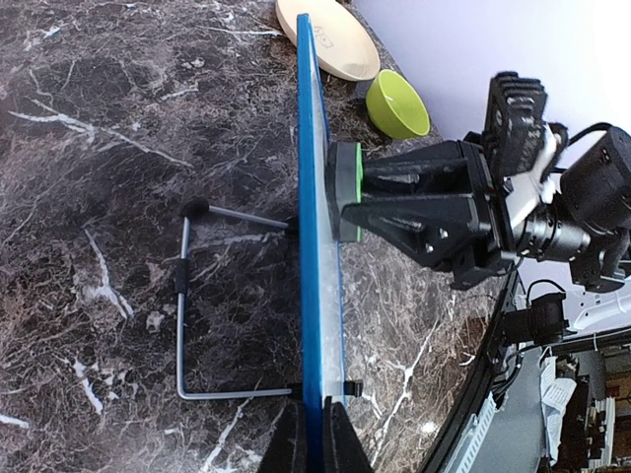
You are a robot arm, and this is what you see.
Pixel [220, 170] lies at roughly 11.5 inches from the camera.
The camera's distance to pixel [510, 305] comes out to 24.3 inches.
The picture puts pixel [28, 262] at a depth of 6.9 inches.
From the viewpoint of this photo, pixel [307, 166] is 4.6 inches away.
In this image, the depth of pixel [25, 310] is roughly 6.5 inches.
